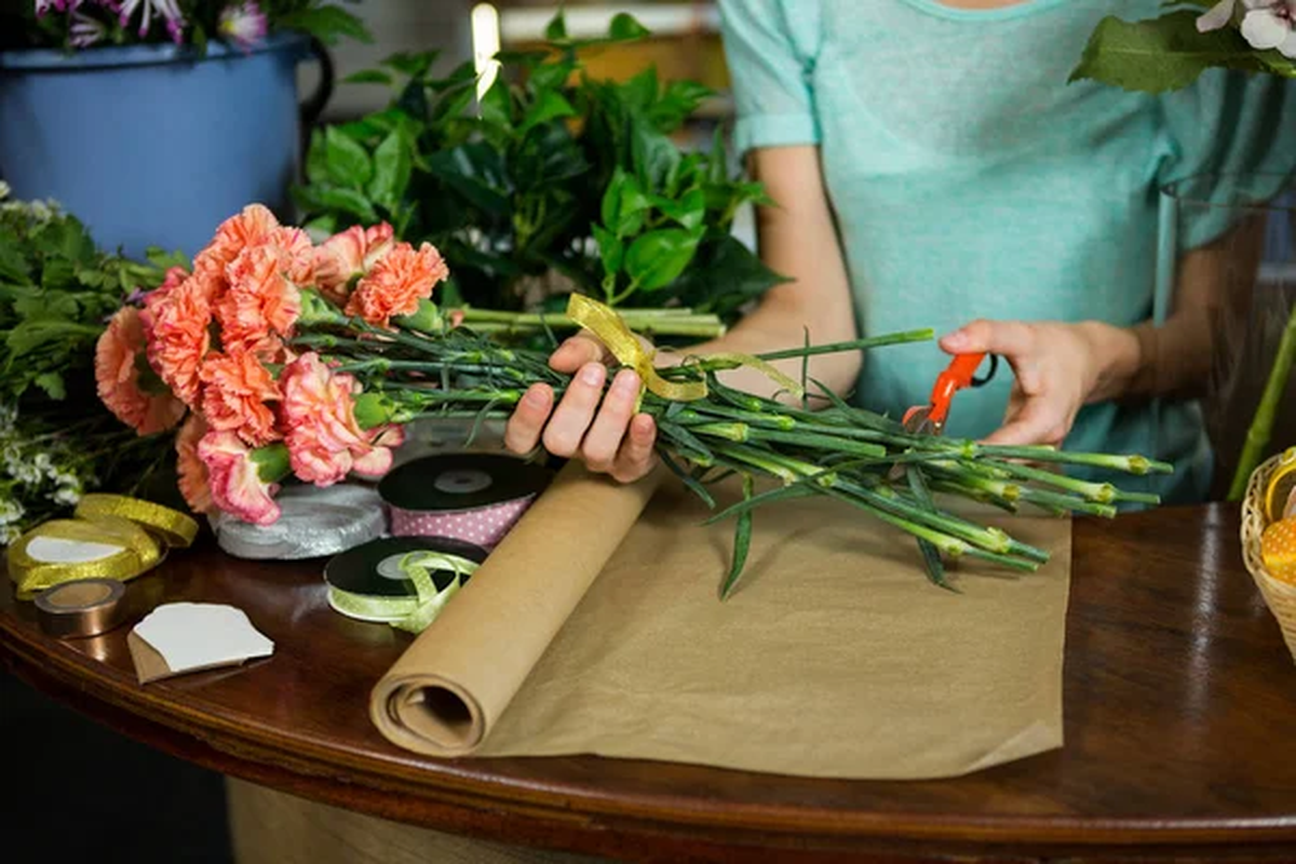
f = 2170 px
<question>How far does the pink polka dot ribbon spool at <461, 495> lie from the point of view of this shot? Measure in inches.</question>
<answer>The pink polka dot ribbon spool at <461, 495> sits about 50.6 inches away.</answer>
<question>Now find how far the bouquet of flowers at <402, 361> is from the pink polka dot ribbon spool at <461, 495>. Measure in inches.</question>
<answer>Somewhere around 4.9 inches.</answer>
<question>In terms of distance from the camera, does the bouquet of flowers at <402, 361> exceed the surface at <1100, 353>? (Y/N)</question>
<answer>N</answer>
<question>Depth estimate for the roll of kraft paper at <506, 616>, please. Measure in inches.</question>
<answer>Approximately 43.0 inches.</answer>
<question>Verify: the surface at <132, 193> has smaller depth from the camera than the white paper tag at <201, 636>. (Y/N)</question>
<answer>N</answer>
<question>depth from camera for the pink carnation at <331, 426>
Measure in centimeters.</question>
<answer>Estimated at 113.9 centimeters.</answer>
